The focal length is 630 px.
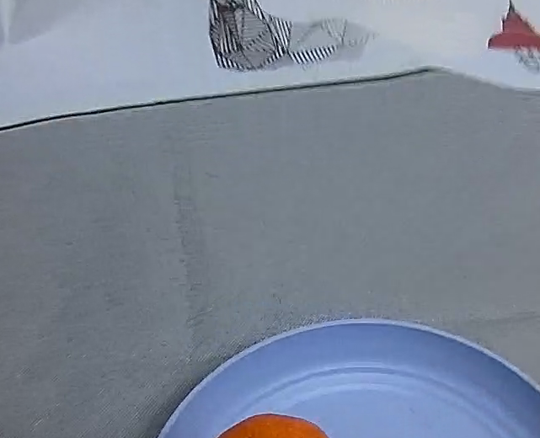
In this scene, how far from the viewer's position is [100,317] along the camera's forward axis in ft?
0.981

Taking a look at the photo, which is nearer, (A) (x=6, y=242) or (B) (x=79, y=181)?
(A) (x=6, y=242)

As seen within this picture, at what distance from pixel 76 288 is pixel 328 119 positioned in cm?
20.5

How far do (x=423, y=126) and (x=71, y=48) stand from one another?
26.7cm

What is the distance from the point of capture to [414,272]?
33.4 cm

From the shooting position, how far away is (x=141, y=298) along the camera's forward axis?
0.310m

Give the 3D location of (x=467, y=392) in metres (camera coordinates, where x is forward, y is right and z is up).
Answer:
(0.267, 0.090, -0.077)

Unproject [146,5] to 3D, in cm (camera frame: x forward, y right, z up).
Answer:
(47.7, -9.8, 17.4)

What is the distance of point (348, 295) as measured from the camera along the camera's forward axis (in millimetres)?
320

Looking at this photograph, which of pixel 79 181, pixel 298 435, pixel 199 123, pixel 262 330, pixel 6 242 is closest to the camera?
pixel 298 435

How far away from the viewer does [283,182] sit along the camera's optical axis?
0.377 m

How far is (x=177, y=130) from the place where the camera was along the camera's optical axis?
1.335 ft

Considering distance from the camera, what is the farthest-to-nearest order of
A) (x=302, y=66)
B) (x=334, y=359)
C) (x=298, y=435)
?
1. (x=302, y=66)
2. (x=334, y=359)
3. (x=298, y=435)

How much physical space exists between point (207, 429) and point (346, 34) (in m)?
0.348

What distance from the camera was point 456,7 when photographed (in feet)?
1.715

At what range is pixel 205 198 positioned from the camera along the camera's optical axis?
364mm

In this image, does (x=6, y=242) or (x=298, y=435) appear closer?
(x=298, y=435)

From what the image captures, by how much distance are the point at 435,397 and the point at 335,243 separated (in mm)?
108

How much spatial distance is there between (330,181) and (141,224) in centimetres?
11.6

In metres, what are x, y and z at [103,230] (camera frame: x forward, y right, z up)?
(0.340, -0.092, -0.005)

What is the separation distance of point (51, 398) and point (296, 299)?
0.130 meters

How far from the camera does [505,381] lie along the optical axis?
263 mm

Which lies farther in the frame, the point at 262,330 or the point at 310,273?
the point at 310,273
